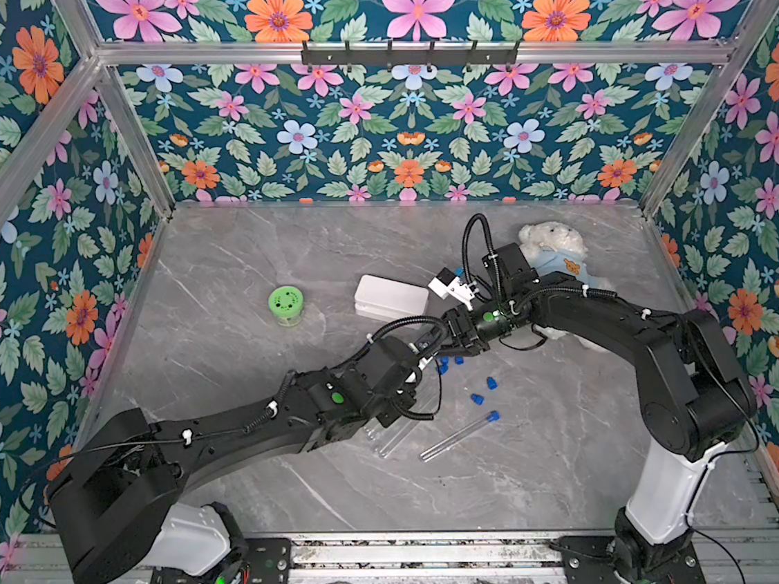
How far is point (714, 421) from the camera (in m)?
0.502
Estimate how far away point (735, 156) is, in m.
0.977
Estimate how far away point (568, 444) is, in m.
0.869
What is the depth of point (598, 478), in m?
0.839
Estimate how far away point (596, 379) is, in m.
0.946
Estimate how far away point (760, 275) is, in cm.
92.1
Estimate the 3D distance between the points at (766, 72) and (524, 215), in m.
0.523
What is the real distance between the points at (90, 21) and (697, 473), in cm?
114.7
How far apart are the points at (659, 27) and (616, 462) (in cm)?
78.2
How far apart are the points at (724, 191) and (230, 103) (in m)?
1.017
